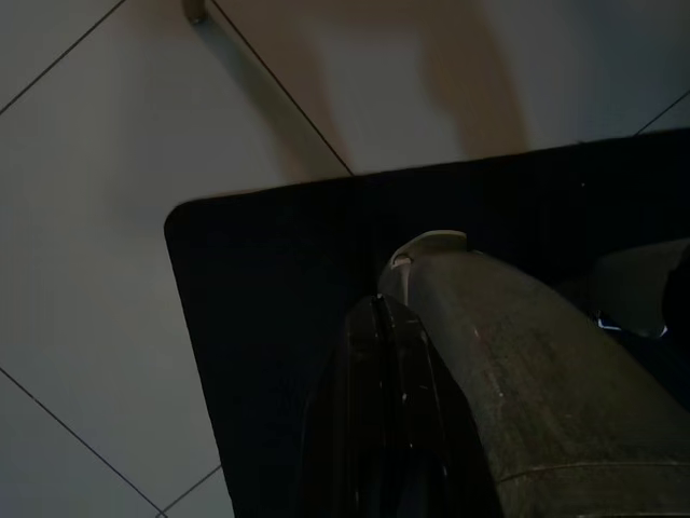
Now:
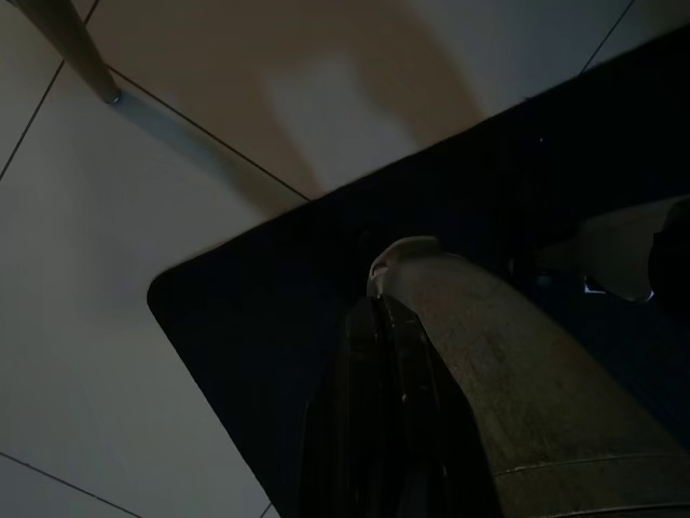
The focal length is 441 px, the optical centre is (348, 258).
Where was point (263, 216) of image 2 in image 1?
[302, 177]
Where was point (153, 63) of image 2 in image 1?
out of view
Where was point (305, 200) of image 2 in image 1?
[349, 173]
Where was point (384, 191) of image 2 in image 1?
[424, 189]
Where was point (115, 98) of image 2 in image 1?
[197, 19]
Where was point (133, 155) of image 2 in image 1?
[195, 80]
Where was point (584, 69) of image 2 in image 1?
[638, 133]
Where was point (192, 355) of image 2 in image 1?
[190, 293]
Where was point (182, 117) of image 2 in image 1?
[255, 58]
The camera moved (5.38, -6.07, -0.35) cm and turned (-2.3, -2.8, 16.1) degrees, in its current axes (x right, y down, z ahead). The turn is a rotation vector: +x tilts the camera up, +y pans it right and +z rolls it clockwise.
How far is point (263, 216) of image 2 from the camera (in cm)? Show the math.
Match in image 1: (302, 177)
Lens distortion: small
With the camera's turn undone = (302, 177) rotated by (2.3, 2.8, -16.1) degrees = (300, 172)
Shift in y = 172 - 216 = -44 px
Pixels from centre = 172 - 258 = -86 px
Depth = (focal length * move down - pixels from centre * move ahead) / shift = (441 * (-6.07) - (-86) * (-0.35)) / (-44) = (-2676.87 - 30.1) / (-44) = -2706.97 / (-44) = 61.5 cm
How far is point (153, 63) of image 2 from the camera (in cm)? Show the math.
Match in image 1: out of view, so can't triangulate
Depth: about 57.6 cm
